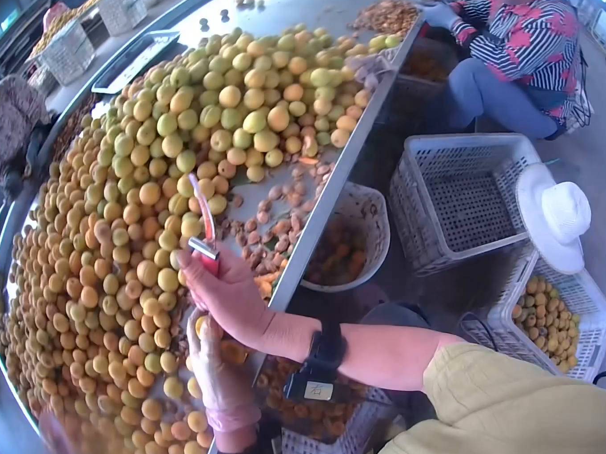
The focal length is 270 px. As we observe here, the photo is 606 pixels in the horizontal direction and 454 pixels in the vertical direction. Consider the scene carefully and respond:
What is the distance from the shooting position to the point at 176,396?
36.4 centimetres

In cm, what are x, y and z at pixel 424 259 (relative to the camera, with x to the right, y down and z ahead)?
(34.3, 9.3, 72.1)

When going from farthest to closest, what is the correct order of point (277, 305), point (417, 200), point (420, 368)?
point (417, 200), point (277, 305), point (420, 368)

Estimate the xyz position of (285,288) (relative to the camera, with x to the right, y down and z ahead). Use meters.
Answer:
(-0.026, 0.089, 0.388)

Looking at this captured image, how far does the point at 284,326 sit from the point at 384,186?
780 mm

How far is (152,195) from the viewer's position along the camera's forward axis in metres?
0.461

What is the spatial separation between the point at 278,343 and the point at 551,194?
0.865 meters

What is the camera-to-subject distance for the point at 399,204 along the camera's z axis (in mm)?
850

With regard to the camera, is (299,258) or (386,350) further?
(299,258)

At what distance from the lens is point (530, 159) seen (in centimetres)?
71.4

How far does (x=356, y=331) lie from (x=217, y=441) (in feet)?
0.767

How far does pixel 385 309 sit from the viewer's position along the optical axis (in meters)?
0.392

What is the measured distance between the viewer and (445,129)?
80.8 cm

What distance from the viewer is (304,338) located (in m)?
0.262

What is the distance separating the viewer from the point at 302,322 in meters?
0.277

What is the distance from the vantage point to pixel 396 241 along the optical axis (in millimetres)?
894

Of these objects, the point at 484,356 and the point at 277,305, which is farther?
the point at 277,305

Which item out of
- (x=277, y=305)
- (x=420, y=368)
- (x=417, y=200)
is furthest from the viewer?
(x=417, y=200)

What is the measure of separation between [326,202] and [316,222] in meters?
0.036

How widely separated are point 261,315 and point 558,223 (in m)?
0.832

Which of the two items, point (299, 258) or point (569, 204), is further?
point (569, 204)

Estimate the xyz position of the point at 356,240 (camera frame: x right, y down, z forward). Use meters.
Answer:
(0.159, 0.039, 0.796)

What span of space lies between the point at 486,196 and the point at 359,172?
1.763 feet
